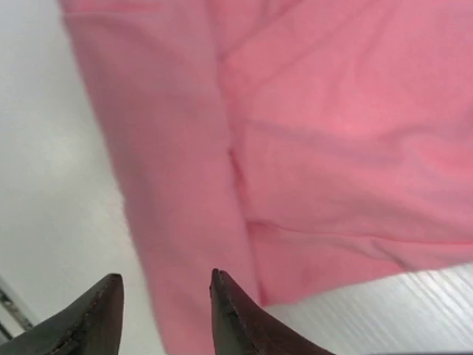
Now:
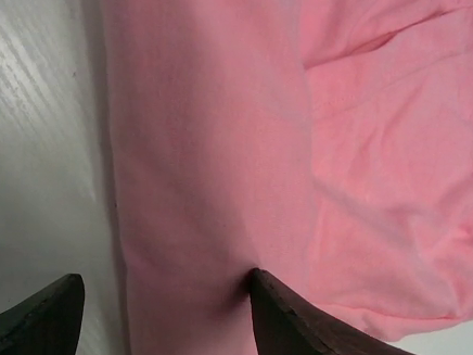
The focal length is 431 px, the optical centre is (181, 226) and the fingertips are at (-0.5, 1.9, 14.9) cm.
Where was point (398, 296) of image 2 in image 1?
[405, 220]
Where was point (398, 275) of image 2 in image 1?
[387, 197]
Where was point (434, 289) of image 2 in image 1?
[460, 208]
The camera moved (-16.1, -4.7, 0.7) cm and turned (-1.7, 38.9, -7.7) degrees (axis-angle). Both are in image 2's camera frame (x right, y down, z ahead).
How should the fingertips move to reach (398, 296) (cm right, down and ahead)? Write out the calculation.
Match in image 1: (405, 220)
Lens distortion: small
Corrected for the turn = (405, 220) rotated by (1.7, -38.9, 7.7) degrees = (94, 216)
Shift in x = 94 - 398 = -304 px
Pixels from centre = 94 - 181 = -87 px
Depth = (focal length · move right - pixels from centre · move ahead) / shift = (431 · (-16.1) - (-87) · 0.7) / (-304) = (-6939.1 - (-60.9)) / (-304) = -6878.2 / (-304) = 22.6 cm
Right of the camera = (x - centre x) · depth / focal length = (398 - 181) · 22.6 / 431 = 11.4 cm
Down from the camera = (y - centre y) · depth / focal length = (296 - 226) · 22.6 / 431 = 3.7 cm
Offset = (right, down, depth) - fingertips = (11.4, 3.7, 22.6) - (-0.5, 1.9, 14.9) = (11.9, 1.8, 7.7) cm
Between the fingers? no
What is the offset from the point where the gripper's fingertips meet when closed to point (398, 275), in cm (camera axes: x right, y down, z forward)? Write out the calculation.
Match in image 1: (387, 197)
Lens distortion: small
Corrected for the turn = (387, 197) rotated by (1.7, -38.9, 7.7) degrees = (82, 193)
Shift in x = 82 - 398 = -316 px
Pixels from centre = 82 - 181 = -99 px
Depth = (focal length · move right - pixels from centre · move ahead) / shift = (431 · (-16.1) - (-99) · 0.7) / (-316) = (-6939.1 - (-69.3)) / (-316) = -6869.8 / (-316) = 21.7 cm
Right of the camera ≈ 11.1 cm
Down from the camera ≈ 2.5 cm
Offset = (right, down, depth) - fingertips = (11.1, 2.5, 21.7) - (-0.5, 1.9, 14.9) = (11.6, 0.6, 6.8) cm
Between the fingers? no
